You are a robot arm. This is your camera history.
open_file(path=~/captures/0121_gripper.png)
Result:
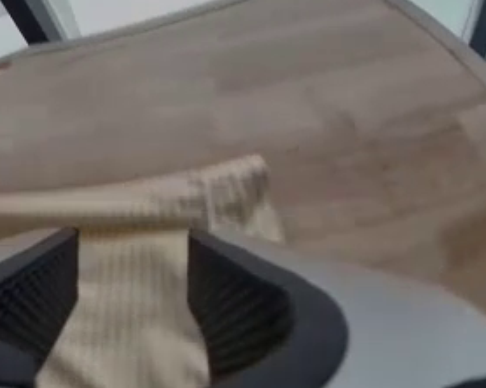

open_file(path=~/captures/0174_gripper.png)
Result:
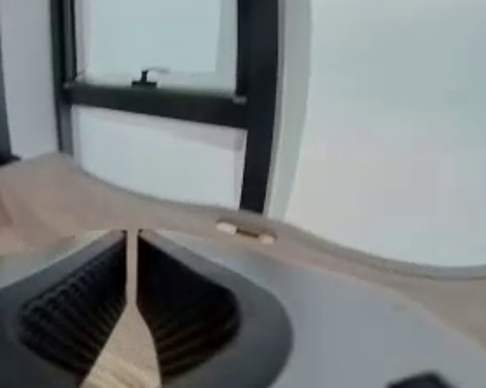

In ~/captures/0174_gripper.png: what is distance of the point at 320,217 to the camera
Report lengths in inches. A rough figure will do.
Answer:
Roughly 37 inches.
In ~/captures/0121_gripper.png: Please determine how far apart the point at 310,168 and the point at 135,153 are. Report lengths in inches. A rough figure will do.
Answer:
They're about 5 inches apart.
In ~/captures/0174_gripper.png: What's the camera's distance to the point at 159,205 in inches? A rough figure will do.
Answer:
Somewhere near 23 inches.
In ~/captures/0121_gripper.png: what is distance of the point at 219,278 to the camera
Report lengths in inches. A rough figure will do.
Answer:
That's 4 inches.
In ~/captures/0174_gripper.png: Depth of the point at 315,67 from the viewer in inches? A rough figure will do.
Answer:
That's 29 inches.
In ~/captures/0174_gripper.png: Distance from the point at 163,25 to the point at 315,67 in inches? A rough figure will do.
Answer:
That's roughly 21 inches.
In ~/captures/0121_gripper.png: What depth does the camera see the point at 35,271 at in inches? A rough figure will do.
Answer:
Maybe 3 inches.
